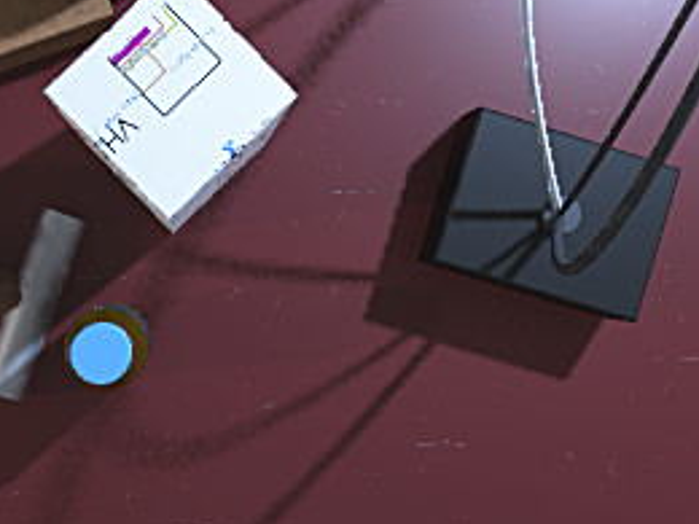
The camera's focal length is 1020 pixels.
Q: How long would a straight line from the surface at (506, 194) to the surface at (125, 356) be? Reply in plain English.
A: It's about 23.5 cm.
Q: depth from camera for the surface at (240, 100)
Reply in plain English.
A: 42.4 cm, roughly.
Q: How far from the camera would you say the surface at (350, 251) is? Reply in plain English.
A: The depth is 62.3 cm.
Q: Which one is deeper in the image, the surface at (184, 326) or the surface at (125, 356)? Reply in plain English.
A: The surface at (184, 326), by depth.
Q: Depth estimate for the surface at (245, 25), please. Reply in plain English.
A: The camera is 61.2 cm from the surface at (245, 25).
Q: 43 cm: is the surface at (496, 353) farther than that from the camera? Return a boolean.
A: true
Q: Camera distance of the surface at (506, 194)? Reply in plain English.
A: 59.1 cm from the camera.
